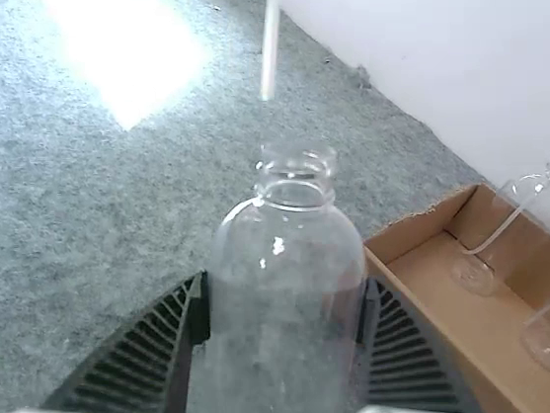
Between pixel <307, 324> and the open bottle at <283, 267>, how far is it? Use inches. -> I'd say 0.7 inches.
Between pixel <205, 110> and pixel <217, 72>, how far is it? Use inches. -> I'd say 2.4 inches.
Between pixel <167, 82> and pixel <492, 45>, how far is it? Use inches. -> I'd say 11.5 inches.
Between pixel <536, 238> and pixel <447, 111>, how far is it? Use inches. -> I'd say 7.8 inches.
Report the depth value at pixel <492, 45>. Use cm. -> Roughly 40.5 centimeters from the viewpoint.
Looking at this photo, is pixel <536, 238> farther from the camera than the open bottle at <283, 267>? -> yep
